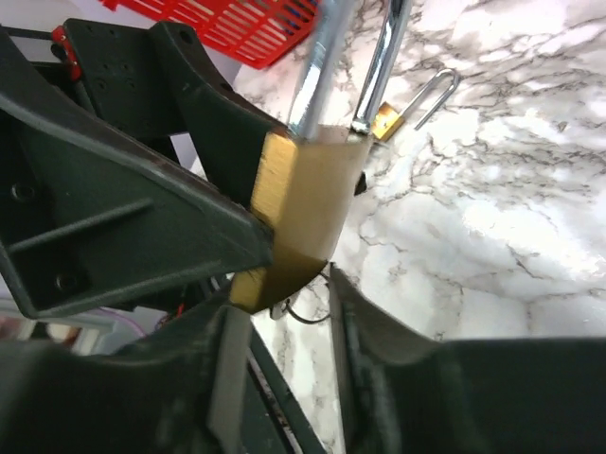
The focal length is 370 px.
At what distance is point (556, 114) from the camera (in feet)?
0.743

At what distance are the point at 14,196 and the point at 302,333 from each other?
26.6 cm

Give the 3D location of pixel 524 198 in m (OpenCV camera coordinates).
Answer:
(0.134, -0.019, 0.226)

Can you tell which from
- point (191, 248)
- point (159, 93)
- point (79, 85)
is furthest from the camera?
point (159, 93)

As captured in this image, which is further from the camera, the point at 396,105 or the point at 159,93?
the point at 396,105

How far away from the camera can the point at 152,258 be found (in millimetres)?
104

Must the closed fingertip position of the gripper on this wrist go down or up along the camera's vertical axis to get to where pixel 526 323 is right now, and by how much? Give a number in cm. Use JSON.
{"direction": "down", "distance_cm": 3.2}

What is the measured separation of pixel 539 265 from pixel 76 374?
0.751ft

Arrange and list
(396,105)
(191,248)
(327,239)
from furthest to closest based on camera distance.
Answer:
(396,105) → (327,239) → (191,248)

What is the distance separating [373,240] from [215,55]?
0.561m

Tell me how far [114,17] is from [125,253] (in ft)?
2.194

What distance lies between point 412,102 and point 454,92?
0.037 m

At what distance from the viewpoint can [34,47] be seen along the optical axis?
0.135m

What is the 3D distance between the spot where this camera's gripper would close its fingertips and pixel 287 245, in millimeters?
51

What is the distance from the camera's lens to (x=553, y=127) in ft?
0.739

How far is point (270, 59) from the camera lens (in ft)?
1.875

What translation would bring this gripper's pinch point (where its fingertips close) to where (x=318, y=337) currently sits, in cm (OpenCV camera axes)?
(1.7, 7.4, 17.3)

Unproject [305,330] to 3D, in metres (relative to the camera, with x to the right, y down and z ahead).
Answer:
(0.000, 0.092, 0.338)

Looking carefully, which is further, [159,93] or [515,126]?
[515,126]

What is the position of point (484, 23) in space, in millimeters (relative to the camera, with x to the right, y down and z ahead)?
(142, -164, 292)

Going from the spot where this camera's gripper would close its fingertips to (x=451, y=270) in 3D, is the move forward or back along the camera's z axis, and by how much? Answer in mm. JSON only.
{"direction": "forward", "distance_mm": 98}

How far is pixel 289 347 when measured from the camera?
347 millimetres

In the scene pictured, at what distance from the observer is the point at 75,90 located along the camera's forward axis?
0.149m

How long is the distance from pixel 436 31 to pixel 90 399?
37.6cm

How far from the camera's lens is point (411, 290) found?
265mm

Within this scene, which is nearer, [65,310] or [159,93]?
[65,310]

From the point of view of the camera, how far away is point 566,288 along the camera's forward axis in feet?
0.635
